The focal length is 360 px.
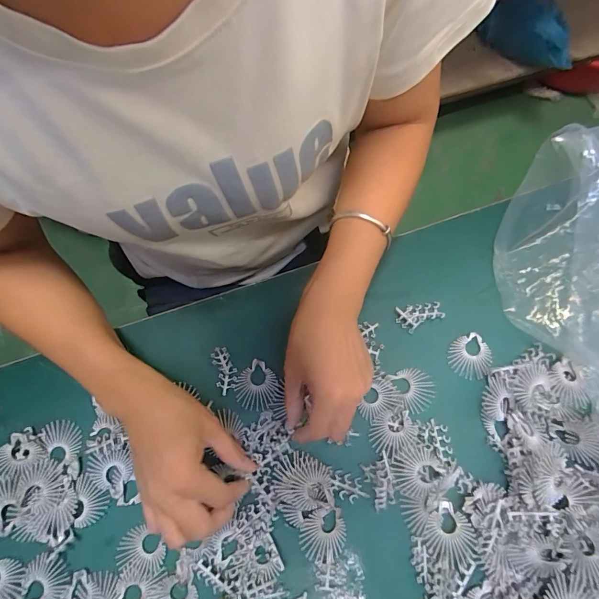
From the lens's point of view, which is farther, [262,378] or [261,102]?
[262,378]

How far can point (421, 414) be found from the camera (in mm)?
330

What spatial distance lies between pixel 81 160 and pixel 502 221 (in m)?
0.357

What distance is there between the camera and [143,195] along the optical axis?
0.732ft

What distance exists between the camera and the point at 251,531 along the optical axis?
302 mm

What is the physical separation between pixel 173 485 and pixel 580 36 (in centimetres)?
159.5

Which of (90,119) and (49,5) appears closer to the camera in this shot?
(49,5)

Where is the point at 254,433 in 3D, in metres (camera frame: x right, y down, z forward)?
(-0.041, 0.121, 0.323)

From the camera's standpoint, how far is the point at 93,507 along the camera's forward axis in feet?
1.016

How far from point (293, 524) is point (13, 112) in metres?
0.341

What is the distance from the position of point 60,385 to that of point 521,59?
4.350 feet

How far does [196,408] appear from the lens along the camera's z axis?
280mm

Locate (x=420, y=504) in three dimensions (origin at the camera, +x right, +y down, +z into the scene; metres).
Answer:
(0.103, 0.174, 0.304)

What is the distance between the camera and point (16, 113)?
180 millimetres

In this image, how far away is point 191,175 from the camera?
22.0 cm

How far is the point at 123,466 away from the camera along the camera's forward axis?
319 mm

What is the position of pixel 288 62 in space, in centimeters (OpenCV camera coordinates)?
(-0.6, -12.6, 19.0)

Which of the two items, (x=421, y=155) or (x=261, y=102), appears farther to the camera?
(x=421, y=155)

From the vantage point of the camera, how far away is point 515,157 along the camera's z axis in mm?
1182

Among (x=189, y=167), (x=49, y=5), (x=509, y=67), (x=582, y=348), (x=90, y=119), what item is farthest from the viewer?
(x=509, y=67)

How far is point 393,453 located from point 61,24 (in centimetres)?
34.9

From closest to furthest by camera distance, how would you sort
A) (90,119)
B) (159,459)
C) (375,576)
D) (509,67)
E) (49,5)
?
(49,5), (90,119), (159,459), (375,576), (509,67)

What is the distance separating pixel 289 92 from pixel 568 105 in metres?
1.500
